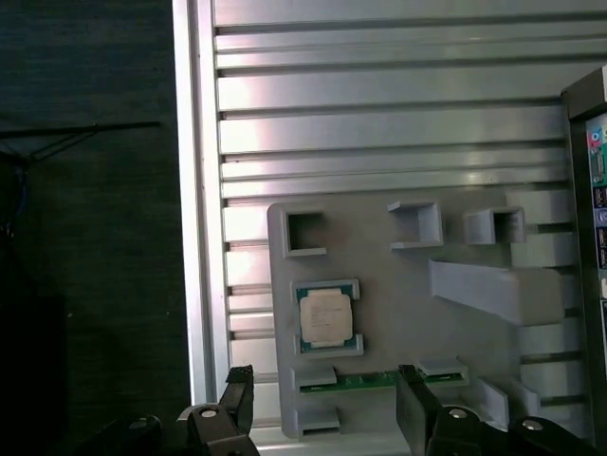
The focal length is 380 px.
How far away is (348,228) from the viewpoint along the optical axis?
0.337 meters

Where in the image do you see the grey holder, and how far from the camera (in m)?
(398, 294), 0.336 m

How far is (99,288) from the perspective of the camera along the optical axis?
1.173 m

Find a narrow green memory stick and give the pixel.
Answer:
(380, 381)

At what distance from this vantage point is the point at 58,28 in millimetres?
1222

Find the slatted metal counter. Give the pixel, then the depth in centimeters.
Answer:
(380, 123), 34.7 centimeters

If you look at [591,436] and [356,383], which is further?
[591,436]

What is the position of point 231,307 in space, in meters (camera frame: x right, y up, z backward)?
(-0.063, -0.068, -0.340)

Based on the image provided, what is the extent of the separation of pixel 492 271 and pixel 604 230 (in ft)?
0.576

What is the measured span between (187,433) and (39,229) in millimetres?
1342

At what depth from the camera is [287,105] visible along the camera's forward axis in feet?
1.134

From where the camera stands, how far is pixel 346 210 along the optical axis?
13.32 inches

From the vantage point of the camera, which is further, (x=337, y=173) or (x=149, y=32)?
(x=149, y=32)

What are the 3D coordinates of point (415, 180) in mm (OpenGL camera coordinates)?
(105, 48, -346)

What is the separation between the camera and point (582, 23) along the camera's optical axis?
1.161 ft

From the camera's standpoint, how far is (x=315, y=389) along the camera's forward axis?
0.307m

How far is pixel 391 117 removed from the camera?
1.140 ft

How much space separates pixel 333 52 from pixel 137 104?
1059mm

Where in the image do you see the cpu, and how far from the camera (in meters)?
(325,316), 0.318 meters

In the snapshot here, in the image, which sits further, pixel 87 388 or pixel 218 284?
pixel 87 388

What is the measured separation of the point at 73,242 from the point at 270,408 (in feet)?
3.606
